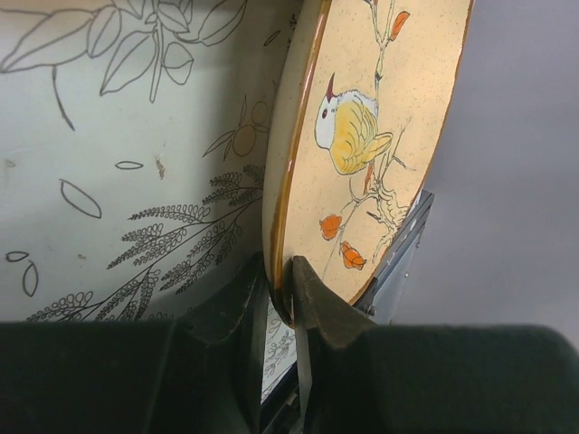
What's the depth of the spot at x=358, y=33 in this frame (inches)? 5
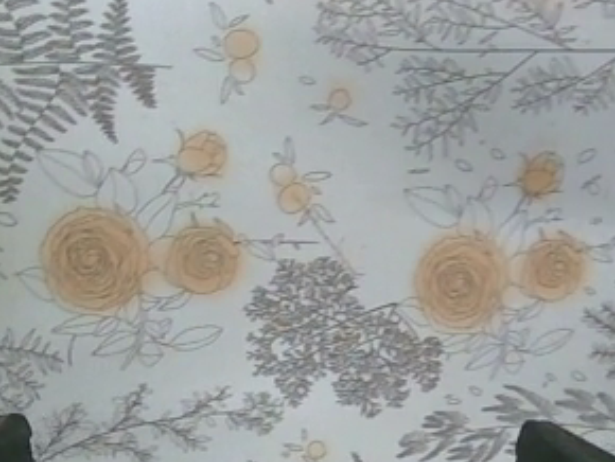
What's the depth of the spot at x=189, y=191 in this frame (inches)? 13
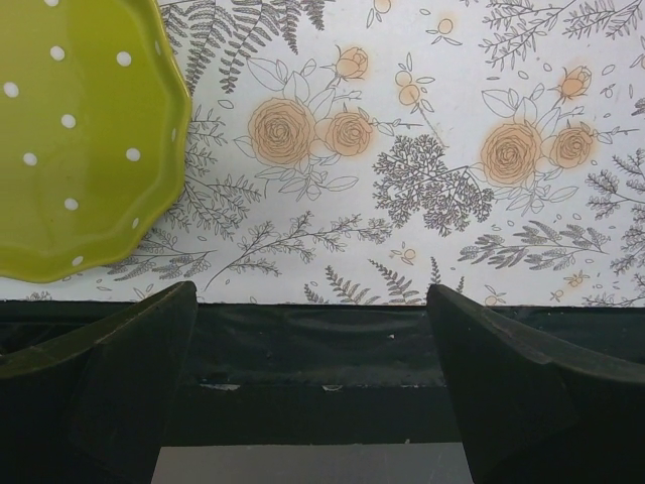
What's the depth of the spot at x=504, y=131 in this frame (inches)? 10
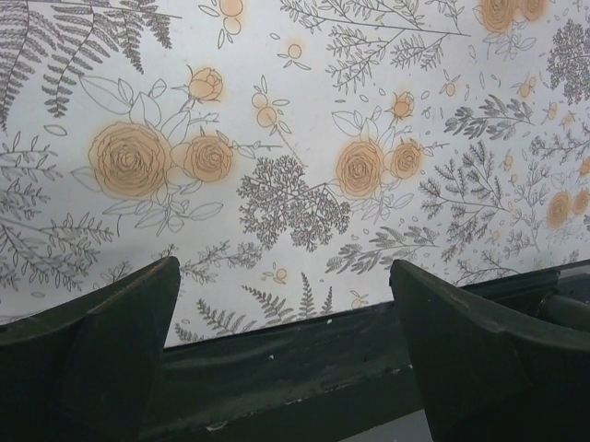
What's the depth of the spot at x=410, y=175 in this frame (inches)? 11
